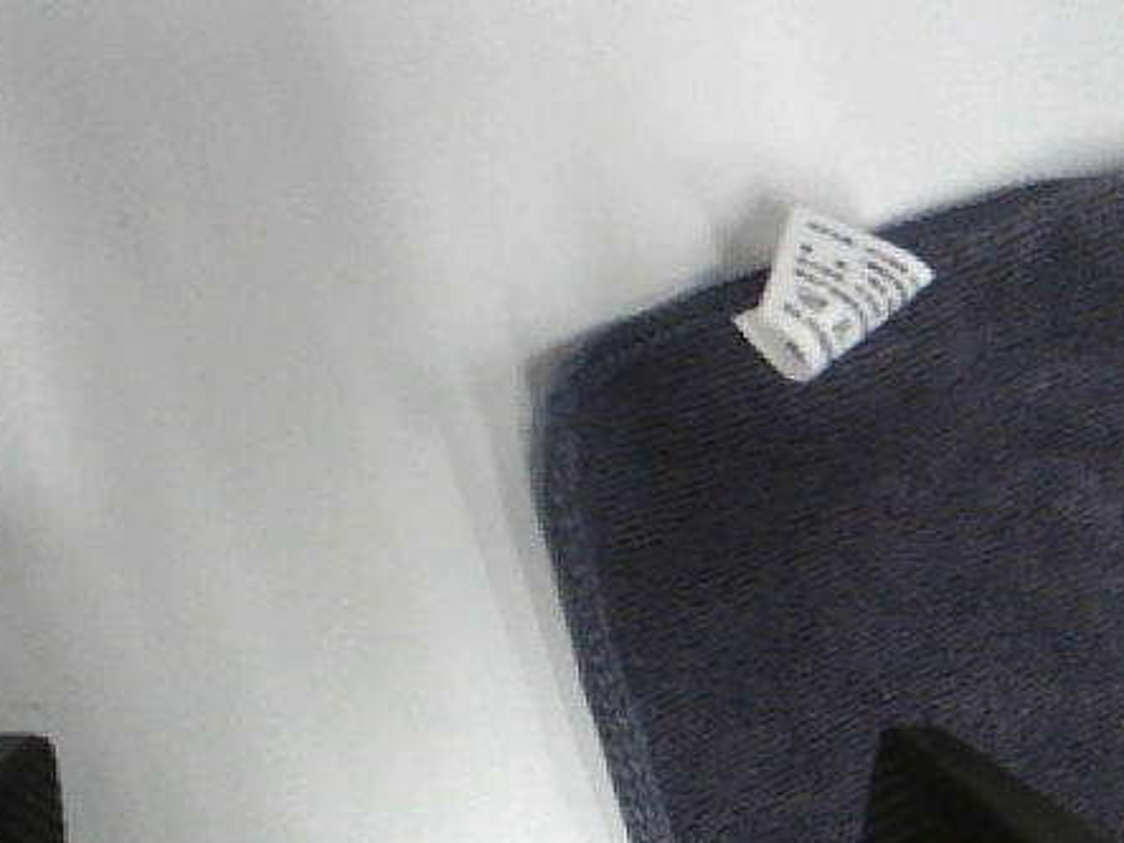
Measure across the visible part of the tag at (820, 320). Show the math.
True span ≈ 2.3 cm
Opposite edges: (789, 380), (867, 232)
Apparent span = √((867 − 789)² + (380 − 232)²) = 167 px
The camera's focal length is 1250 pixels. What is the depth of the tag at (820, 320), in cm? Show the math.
Distance = focal length × true span / apparent span = 1250 × 2.3 / 167 = 17.2 cm
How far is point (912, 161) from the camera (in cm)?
19.1
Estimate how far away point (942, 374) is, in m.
0.194
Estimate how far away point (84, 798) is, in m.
0.169
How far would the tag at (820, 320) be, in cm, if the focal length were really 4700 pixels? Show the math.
Distance = focal length × true span / apparent span = 4700 × 2.3 / 167 = 64.7 cm
